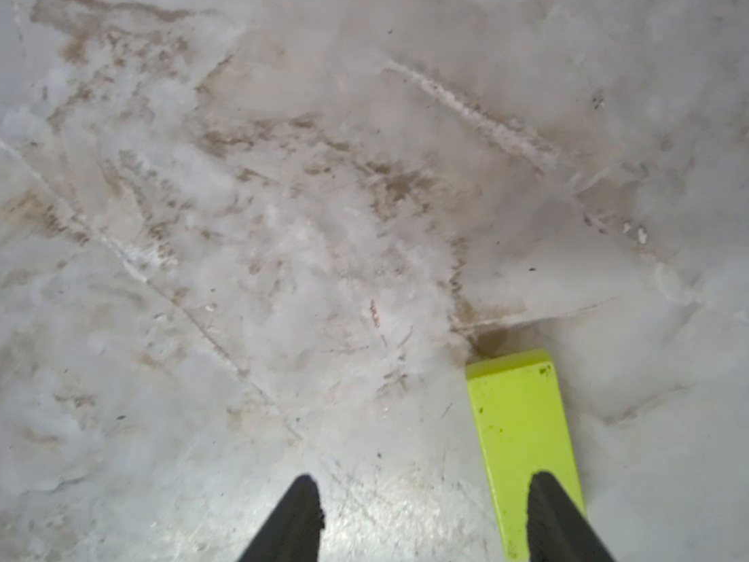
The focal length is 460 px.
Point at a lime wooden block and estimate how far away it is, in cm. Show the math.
Position in the image: (513, 389)
Opposite edges: (485, 464), (571, 446)
Size in the image = √((571 − 485)² + (464 − 446)²) = 88 px
Real size ≈ 2.9 cm
Depth = focal length × real size ÷ size in the image = 460 × 2.9 ÷ 88 = 15.2 cm
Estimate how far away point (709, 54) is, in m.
0.16
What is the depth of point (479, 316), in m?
0.17
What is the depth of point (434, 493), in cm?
16.9
